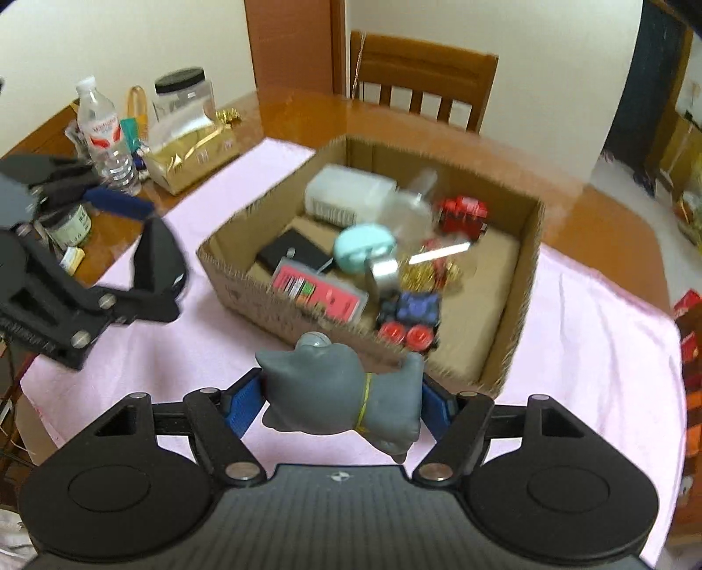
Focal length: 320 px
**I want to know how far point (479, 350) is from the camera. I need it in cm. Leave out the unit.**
26

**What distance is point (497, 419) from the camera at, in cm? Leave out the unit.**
8

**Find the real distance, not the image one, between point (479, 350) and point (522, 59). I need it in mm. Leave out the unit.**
1950

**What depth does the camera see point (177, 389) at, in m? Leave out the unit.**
0.26

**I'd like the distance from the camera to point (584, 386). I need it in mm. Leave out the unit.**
247

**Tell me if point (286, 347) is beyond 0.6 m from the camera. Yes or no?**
no

